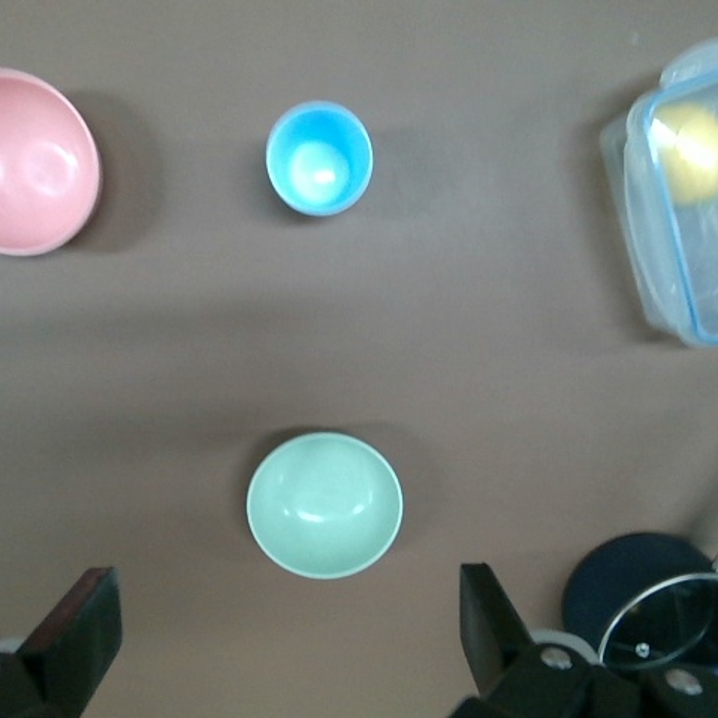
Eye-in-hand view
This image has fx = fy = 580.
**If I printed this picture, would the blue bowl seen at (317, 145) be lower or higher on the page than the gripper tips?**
In the picture, the blue bowl seen at (317, 145) appears higher than the gripper tips.

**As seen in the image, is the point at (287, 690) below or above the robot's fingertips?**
In the image, the point at (287, 690) is below the robot's fingertips.

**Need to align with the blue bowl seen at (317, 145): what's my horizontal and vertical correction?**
I'd say 0.4 cm to the right and 20.0 cm up.

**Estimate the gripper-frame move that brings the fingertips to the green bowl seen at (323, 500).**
The TCP reaches the green bowl seen at (323, 500) after a tool-frame translation of 0.9 cm to the right, 11.6 cm down and 37.5 cm forward.

